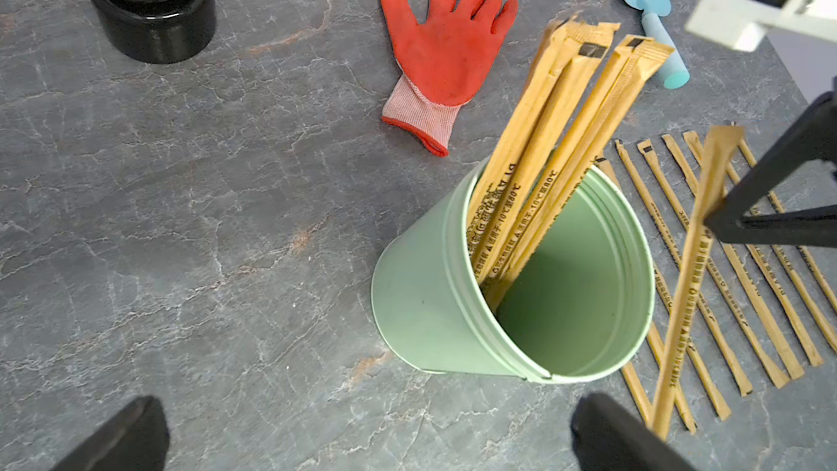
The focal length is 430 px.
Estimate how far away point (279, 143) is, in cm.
35.5
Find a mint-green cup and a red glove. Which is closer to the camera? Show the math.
Mint-green cup: at (446, 338), depth: about 22.1 cm
Red glove: at (446, 50), depth: about 41.8 cm
Comparison: 22.1 < 41.8
Closer to the camera: mint-green cup
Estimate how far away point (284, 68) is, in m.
0.382
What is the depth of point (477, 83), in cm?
41.3
